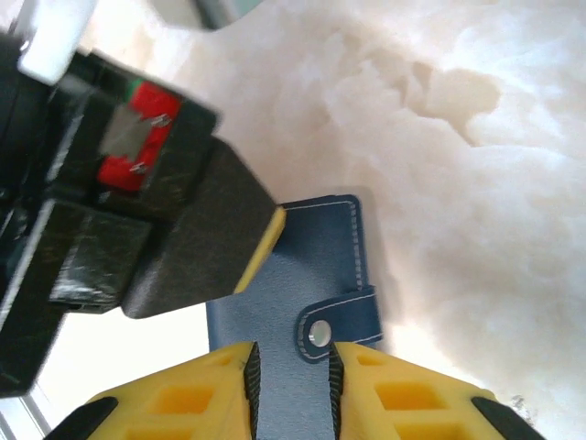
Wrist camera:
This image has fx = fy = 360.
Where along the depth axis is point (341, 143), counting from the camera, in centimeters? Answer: 16.9 cm
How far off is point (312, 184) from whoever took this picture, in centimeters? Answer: 17.3 cm
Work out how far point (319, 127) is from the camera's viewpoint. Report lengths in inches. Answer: 6.8 in
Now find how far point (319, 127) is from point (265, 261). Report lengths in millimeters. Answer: 69 mm
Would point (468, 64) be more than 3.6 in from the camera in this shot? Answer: yes
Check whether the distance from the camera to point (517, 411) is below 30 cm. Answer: yes
